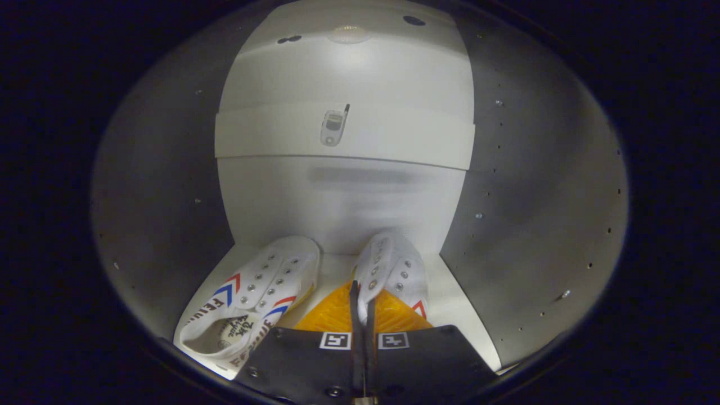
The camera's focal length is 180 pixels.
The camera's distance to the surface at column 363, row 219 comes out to 242 mm.
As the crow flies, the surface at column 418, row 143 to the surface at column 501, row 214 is 130 mm.
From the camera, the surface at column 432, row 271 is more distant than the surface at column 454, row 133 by 47 mm.
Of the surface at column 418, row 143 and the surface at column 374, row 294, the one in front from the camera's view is the surface at column 374, row 294.
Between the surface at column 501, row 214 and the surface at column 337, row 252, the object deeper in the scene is the surface at column 337, row 252.
